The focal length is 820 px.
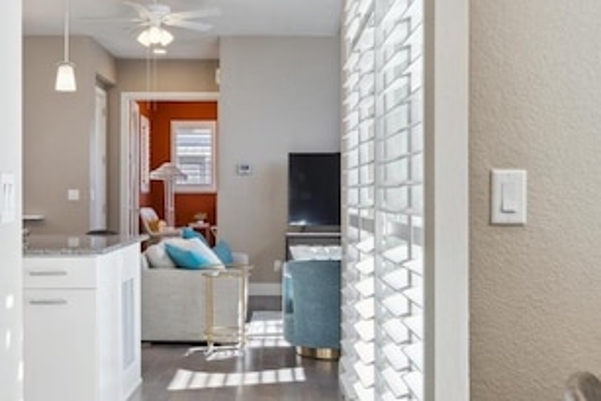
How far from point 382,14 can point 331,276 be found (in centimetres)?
267

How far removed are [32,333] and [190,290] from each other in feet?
8.07

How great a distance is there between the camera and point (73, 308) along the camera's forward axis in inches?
152

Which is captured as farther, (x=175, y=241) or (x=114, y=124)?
(x=114, y=124)

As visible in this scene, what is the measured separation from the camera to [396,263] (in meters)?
2.94

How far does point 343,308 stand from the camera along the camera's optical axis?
193 inches

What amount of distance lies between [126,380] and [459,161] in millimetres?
3307

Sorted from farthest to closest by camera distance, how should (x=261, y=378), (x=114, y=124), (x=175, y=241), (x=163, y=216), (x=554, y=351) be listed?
(x=163, y=216) > (x=114, y=124) > (x=175, y=241) > (x=261, y=378) > (x=554, y=351)

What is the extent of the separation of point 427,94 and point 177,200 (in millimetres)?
11510

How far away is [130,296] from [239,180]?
14.9 feet

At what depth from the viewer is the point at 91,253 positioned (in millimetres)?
3909

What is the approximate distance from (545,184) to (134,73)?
9.58 metres

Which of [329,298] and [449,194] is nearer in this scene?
[449,194]

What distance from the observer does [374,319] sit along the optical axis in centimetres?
346

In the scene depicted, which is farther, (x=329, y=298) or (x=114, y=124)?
(x=114, y=124)

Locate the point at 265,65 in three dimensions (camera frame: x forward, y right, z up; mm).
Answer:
(9219, -400, 1513)

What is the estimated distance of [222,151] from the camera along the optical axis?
909cm

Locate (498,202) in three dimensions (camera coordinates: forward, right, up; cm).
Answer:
(174, 41, 0)

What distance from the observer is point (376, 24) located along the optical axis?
3420 millimetres

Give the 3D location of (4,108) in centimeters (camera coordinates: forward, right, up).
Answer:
(197, -72, 22)

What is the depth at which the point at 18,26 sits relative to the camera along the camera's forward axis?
2.11 metres

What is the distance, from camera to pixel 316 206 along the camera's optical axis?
9063 millimetres

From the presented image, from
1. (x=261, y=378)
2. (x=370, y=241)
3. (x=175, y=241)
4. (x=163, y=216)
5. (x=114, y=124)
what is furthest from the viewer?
(x=163, y=216)
